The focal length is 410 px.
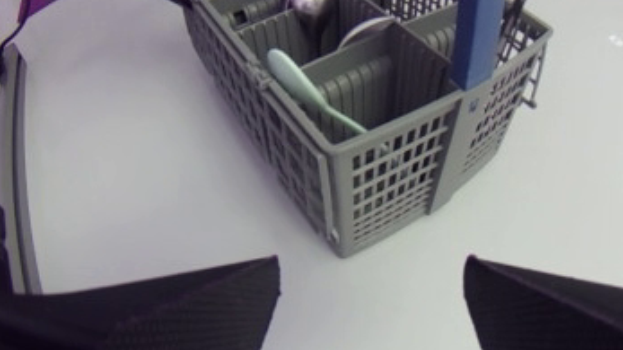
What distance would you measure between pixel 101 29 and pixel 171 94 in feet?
0.646

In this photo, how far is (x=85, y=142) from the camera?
1.103 ft

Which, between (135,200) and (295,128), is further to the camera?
(135,200)

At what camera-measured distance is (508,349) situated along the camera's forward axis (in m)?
0.077

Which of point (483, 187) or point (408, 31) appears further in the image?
point (483, 187)

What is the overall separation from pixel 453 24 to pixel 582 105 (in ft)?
0.593

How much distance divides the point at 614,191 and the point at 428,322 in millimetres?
184

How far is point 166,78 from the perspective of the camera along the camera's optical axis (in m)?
0.372

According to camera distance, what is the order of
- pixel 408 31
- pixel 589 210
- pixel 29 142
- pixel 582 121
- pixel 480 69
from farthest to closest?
pixel 29 142, pixel 582 121, pixel 589 210, pixel 408 31, pixel 480 69

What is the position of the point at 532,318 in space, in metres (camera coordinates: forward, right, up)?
(0.068, 0.042, -0.029)

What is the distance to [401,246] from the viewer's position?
0.253 meters

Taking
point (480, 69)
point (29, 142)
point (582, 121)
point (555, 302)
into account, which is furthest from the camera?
point (29, 142)

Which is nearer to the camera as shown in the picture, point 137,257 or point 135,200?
point 137,257

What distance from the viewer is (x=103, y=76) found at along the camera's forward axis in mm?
389

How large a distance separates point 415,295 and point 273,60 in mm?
159

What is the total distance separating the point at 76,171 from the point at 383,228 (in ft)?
0.874

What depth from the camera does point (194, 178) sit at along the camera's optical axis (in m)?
0.301

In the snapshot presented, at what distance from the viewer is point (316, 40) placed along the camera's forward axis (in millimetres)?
238

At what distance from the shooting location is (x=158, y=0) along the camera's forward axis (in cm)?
46.5

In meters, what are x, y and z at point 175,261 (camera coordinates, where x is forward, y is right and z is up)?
(0.264, -0.094, -0.058)

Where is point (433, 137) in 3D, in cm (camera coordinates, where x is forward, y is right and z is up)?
(18.3, 5.6, 1.7)

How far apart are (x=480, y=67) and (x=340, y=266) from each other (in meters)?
0.149

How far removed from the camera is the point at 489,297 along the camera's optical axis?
9.0cm
